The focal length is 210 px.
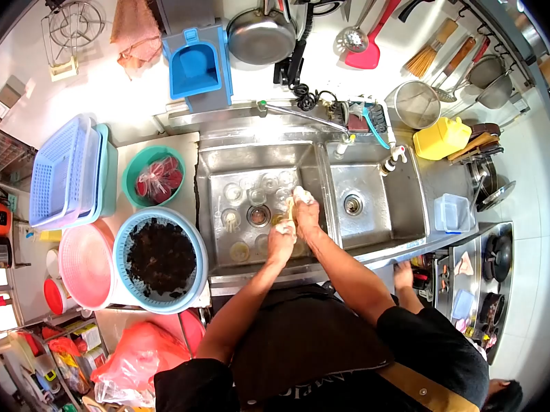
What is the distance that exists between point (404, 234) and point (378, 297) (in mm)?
769

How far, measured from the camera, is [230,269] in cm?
91.7

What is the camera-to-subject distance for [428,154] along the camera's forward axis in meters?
0.778

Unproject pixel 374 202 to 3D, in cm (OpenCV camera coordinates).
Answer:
(55.7, -2.0, 109.0)

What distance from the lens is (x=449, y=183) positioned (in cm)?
86.3

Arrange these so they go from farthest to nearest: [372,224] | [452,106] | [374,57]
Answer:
[372,224] → [452,106] → [374,57]

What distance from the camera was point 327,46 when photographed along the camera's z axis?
1.388 ft

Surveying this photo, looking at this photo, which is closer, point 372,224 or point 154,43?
point 154,43

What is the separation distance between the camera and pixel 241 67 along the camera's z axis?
1.553 ft

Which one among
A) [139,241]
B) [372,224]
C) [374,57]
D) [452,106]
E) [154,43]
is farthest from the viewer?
[372,224]

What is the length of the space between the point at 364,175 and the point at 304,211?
2.457 ft

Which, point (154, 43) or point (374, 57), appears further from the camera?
point (374, 57)

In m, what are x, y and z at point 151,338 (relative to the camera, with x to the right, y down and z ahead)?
(-0.450, 0.485, 0.561)

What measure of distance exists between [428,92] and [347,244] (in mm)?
798

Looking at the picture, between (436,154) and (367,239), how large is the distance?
565 mm

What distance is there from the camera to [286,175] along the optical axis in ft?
3.346

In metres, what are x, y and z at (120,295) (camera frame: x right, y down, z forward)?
(-0.500, 0.291, 0.503)

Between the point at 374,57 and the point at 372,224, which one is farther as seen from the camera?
the point at 372,224

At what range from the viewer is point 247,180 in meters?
1.010

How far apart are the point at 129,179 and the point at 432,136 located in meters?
1.190

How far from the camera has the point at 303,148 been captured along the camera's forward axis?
86.7 centimetres

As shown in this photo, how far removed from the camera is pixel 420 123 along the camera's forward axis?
0.574m

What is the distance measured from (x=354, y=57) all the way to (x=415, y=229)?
2.731 feet
